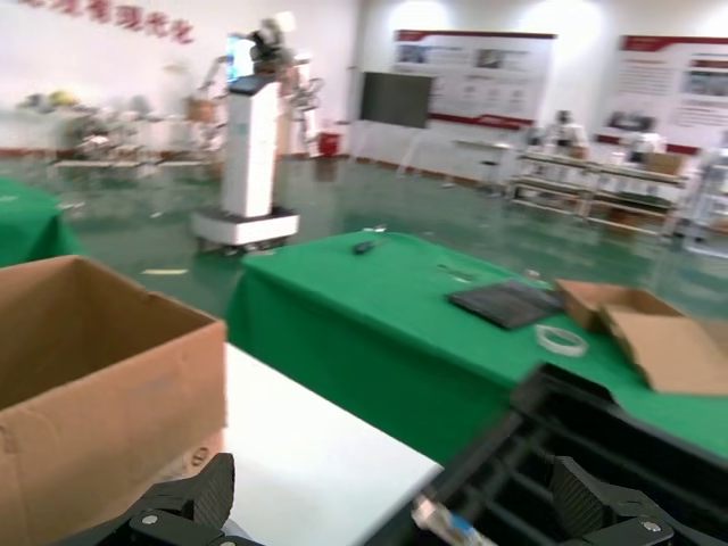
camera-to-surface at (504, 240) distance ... 4.59 m.
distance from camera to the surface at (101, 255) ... 2.81 m.
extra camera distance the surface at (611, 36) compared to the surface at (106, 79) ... 0.95 m.
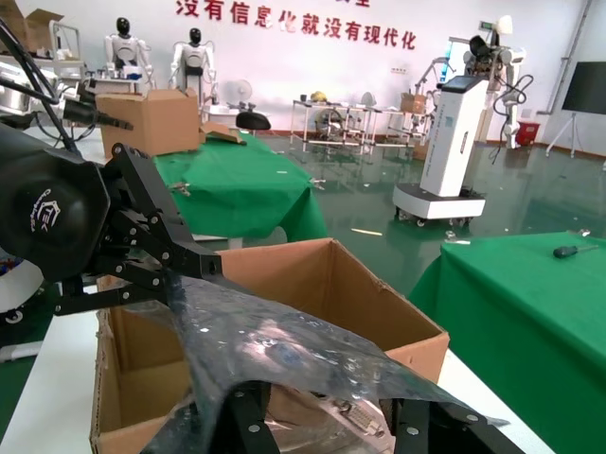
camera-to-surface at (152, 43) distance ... 4.70 m.
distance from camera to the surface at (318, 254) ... 0.54 m.
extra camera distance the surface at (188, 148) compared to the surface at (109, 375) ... 1.33 m.
